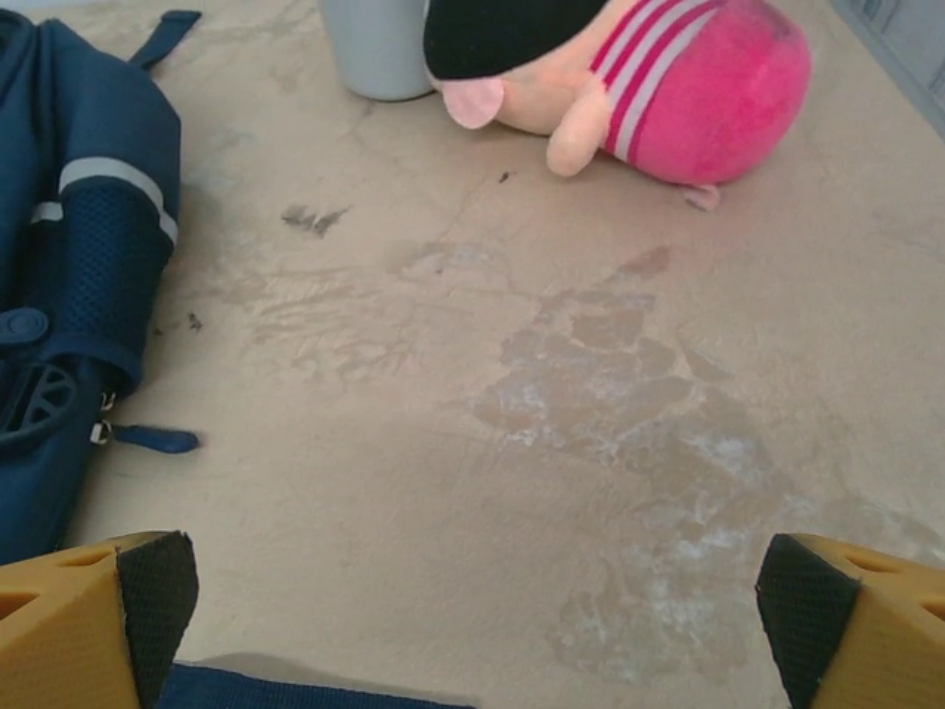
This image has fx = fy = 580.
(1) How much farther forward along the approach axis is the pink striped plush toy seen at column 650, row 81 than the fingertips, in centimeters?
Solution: 20.0 centimeters.
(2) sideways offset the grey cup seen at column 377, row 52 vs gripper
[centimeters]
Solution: Estimate: 5.3 centimeters left.
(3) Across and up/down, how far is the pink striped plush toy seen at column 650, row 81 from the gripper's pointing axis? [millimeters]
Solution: Move the gripper 73 millimeters right and 70 millimeters up.
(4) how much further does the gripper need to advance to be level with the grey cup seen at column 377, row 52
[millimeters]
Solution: Around 273 millimeters forward.
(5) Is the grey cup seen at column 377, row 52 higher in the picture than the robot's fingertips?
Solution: Yes.
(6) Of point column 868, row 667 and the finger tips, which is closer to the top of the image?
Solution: The finger tips are nearer the top of the image than point column 868, row 667.
